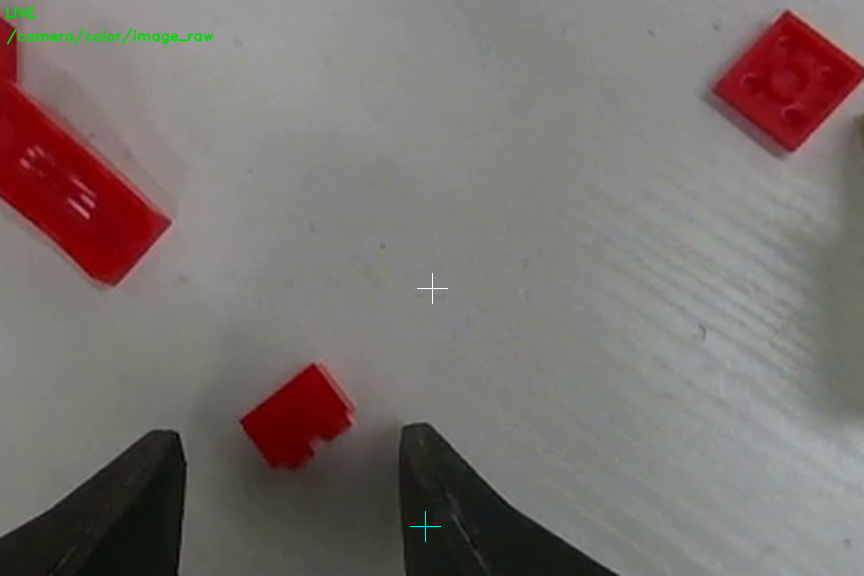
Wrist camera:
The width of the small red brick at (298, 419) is 0.011 m.
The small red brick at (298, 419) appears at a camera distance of 0.153 m.
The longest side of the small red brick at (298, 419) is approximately 0.018 m.
